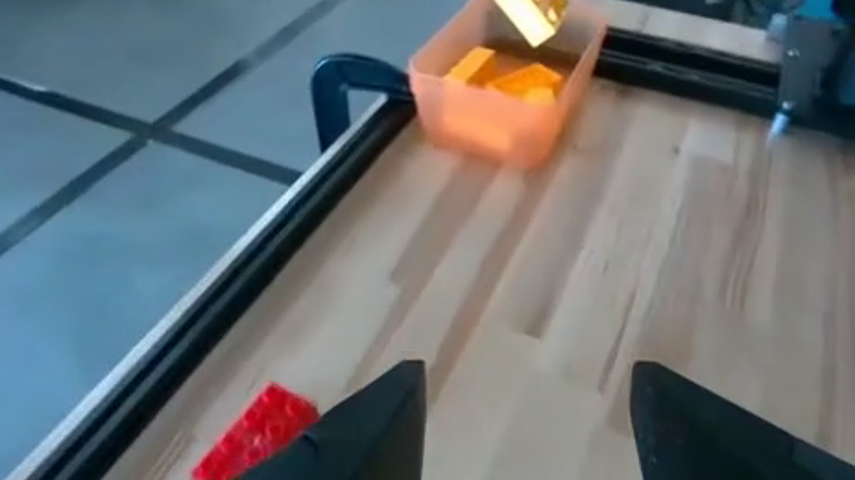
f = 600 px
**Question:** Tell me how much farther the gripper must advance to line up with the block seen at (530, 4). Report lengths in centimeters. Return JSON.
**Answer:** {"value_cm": 43.2}

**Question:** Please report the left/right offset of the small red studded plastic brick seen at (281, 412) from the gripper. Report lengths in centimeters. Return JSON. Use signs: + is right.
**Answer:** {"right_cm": -11.7}

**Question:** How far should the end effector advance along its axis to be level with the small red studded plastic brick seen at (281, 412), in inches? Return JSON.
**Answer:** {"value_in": 6.9}

